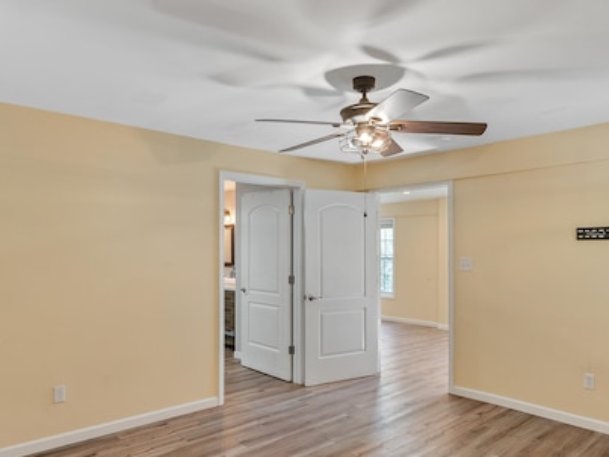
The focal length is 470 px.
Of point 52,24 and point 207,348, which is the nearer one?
point 52,24

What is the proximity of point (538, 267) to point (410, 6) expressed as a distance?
9.55 feet

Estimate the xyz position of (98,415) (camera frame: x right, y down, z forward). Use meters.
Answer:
(-1.57, 1.43, 3.55)

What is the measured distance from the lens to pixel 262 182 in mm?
4751

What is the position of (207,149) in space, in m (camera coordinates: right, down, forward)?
(-0.87, -0.71, 4.28)

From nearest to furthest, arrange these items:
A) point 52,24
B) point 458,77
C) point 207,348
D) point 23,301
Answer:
point 52,24, point 458,77, point 23,301, point 207,348

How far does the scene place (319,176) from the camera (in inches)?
207

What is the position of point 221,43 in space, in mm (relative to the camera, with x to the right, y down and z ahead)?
(-402, -894, 2331)

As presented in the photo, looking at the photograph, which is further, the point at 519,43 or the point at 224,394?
the point at 224,394

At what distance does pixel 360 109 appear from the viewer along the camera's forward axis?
263 centimetres

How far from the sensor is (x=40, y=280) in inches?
131

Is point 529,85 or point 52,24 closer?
point 52,24

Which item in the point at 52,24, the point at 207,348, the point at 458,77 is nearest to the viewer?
the point at 52,24

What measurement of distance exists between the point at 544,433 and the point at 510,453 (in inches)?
22.1

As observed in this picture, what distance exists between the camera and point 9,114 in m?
3.26

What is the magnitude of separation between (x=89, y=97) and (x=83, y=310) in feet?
5.06

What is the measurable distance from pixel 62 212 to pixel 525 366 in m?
4.02

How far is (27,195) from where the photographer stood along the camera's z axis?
331 cm

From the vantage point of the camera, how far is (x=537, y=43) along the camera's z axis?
7.52 feet

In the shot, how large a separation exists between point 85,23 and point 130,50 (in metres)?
0.30

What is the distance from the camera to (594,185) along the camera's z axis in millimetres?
3745

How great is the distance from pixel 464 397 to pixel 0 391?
3882mm

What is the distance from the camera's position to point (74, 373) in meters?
3.46
